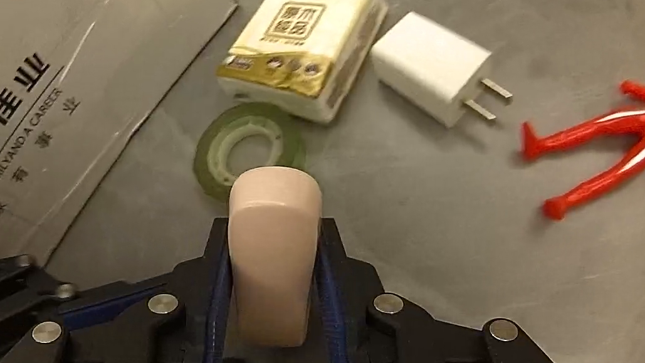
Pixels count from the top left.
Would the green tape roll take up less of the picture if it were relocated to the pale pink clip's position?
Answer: no
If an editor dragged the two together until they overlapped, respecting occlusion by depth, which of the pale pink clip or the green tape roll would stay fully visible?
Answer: the pale pink clip
